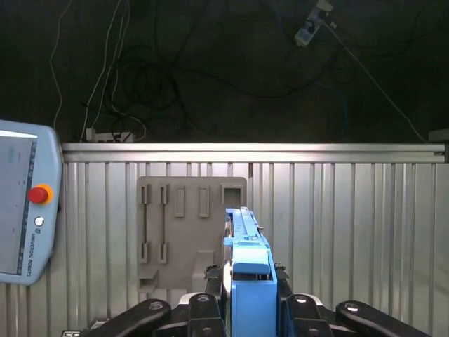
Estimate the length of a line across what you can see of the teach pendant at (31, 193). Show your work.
Physical span ≈ 29.2 cm
Edges: (31, 124), (31, 283)
Apparent span = 283 − 124 = 159 px
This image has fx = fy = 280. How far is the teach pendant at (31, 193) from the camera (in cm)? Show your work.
Depth = focal length × physical span ÷ apparent span = 280 × 29.2 ÷ 159 = 51.4 cm
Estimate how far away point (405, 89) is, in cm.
136.5
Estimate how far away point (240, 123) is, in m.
1.362
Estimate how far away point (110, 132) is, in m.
1.370
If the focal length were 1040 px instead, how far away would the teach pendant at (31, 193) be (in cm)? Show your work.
Depth = focal length × physical span ÷ apparent span = 1040 × 29.2 ÷ 159 = 191.0 cm
